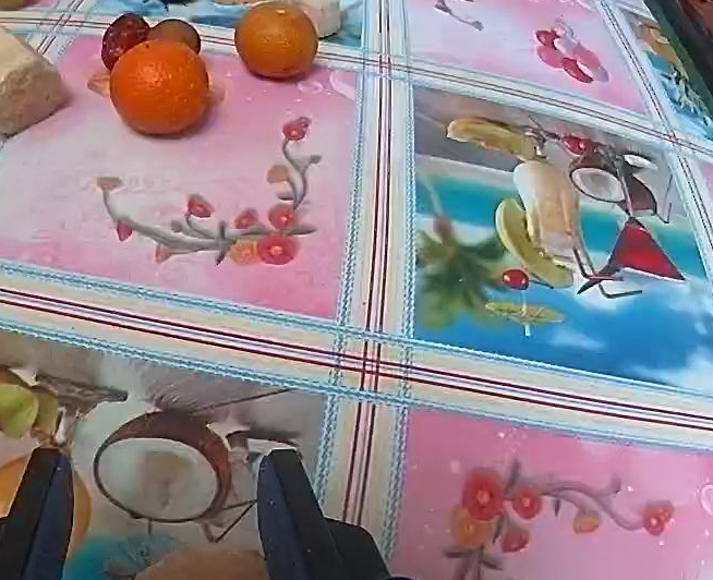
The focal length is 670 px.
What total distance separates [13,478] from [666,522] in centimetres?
17.7

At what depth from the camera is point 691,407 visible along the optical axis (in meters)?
0.20

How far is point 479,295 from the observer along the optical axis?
0.678ft

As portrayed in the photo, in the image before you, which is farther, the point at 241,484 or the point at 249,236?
the point at 249,236

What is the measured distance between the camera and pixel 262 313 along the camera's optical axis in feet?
0.61

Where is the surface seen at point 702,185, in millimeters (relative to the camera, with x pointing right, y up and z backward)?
(161, 45, -273)

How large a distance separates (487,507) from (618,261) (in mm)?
111

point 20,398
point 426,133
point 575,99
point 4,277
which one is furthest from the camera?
point 575,99

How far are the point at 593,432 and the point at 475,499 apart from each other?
0.04 meters

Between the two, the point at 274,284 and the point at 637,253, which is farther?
the point at 637,253

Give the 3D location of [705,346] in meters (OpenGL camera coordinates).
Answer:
(0.126, -0.019, -0.215)

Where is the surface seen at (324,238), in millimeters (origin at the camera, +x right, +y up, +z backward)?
(-10, 16, -209)

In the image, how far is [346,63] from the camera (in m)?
0.27

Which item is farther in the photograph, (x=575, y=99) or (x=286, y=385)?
(x=575, y=99)

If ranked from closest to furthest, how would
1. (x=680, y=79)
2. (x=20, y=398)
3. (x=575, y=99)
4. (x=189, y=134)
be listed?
(x=20, y=398)
(x=189, y=134)
(x=575, y=99)
(x=680, y=79)

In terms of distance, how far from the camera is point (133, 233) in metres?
0.20

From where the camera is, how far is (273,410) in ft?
0.55

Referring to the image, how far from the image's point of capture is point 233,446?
160mm

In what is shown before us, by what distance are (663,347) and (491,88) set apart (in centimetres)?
13.3

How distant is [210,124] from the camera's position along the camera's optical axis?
0.23m

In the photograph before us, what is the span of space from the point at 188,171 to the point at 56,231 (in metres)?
0.05

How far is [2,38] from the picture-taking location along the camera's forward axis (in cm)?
20.0

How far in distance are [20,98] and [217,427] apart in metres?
0.13
